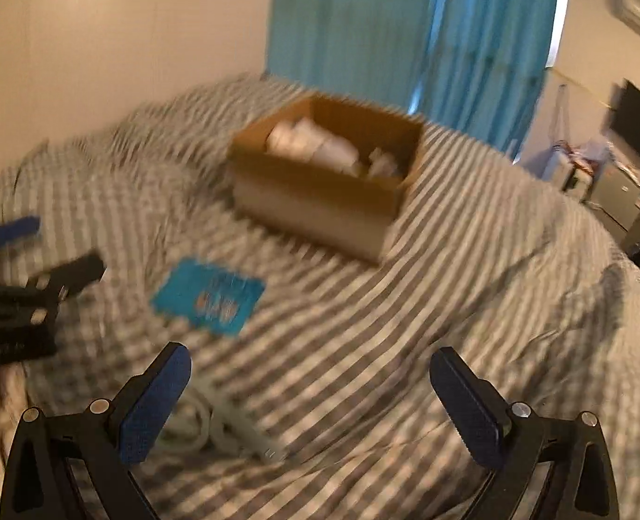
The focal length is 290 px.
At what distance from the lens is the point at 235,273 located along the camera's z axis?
0.830 feet

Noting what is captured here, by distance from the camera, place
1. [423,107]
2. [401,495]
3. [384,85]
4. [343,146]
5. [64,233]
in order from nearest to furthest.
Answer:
[401,495] < [64,233] < [343,146] < [384,85] < [423,107]

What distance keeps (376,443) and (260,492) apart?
0.266ft

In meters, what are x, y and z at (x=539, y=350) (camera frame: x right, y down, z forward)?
(0.216, 0.087, 0.212)

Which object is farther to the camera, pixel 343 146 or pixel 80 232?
pixel 343 146

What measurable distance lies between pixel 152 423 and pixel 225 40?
2.912 feet

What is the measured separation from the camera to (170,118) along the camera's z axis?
43.8 centimetres

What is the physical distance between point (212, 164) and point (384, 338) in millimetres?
311

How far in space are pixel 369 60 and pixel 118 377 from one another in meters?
1.64

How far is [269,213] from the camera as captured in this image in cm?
30.6

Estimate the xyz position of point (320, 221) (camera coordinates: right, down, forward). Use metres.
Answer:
(0.000, -0.038, 0.284)

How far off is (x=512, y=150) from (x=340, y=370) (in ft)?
7.41

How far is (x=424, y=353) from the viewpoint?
0.717 feet

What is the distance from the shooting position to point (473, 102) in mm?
1728

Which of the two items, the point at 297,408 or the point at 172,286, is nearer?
the point at 297,408

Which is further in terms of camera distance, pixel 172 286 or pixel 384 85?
pixel 384 85

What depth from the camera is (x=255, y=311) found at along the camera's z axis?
0.23m

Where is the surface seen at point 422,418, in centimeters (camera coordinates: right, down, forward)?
(7.1, 10.8, 16.7)

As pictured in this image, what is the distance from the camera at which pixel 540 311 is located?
252 millimetres

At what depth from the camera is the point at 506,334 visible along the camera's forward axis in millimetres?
229

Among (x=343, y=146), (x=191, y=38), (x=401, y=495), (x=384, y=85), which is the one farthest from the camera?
(x=384, y=85)

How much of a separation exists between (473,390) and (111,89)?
0.78 meters

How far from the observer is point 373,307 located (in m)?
0.26
